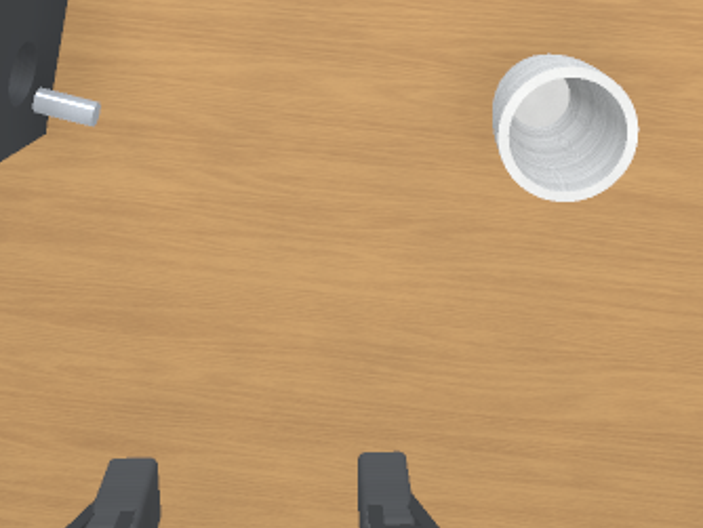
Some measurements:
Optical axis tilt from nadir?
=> about 21 deg
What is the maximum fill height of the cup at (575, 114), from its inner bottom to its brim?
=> about 84 mm
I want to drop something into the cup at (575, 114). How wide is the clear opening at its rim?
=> about 48 mm
